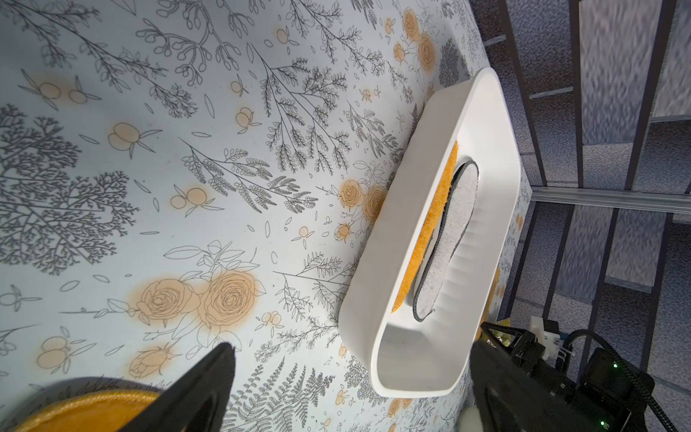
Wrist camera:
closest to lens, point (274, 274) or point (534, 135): point (274, 274)
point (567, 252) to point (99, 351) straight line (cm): 96
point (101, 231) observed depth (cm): 14
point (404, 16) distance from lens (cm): 27
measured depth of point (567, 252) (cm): 70
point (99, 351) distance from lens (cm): 14
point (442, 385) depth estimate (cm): 32
